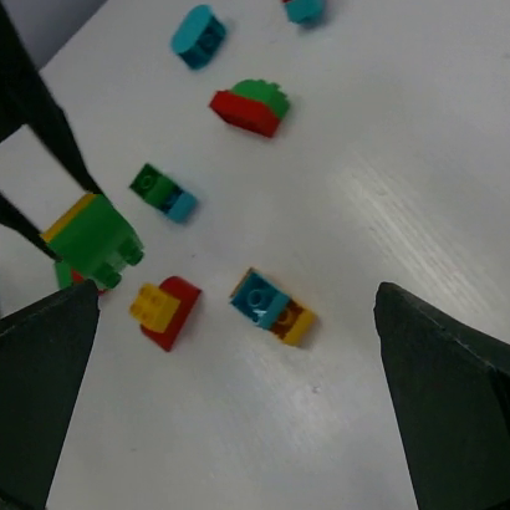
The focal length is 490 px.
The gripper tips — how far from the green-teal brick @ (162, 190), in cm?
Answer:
~32.4 cm.
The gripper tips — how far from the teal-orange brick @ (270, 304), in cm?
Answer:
~21.1 cm.
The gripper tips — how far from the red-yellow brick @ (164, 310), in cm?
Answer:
~27.5 cm.
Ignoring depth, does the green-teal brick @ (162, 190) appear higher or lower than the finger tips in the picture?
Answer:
Higher.
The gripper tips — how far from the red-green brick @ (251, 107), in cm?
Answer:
~32.1 cm.
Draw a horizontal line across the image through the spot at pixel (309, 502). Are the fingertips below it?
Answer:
No.
